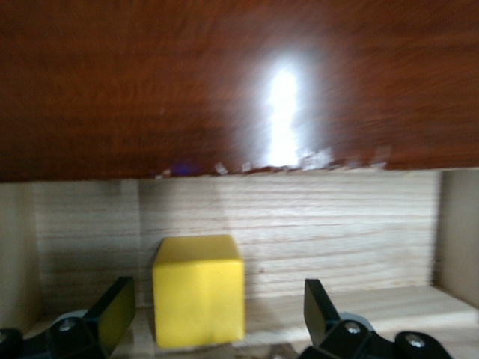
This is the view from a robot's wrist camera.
Input: how far to the yellow block located at [199, 291] from the fingertips
In millimetres, please. Return JSON.
Output: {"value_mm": 16}
